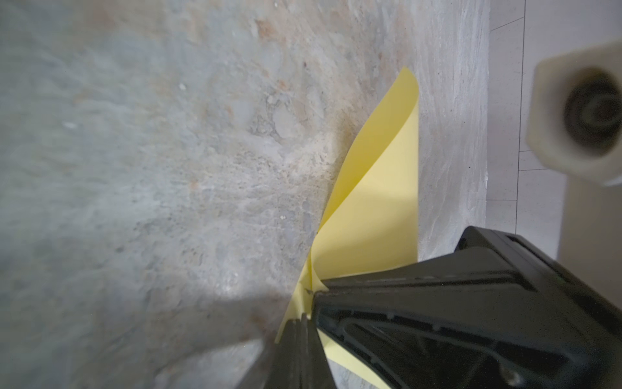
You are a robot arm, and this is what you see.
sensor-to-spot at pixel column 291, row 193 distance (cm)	9.4
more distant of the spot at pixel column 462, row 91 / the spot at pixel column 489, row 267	spot at pixel column 462, row 91
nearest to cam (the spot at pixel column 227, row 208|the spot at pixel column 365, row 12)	spot at pixel column 227, row 208
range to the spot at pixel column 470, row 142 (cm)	34.6
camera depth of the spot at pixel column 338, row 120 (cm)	11.4
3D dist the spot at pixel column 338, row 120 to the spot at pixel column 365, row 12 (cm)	6.9
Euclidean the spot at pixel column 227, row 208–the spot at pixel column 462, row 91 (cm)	34.3
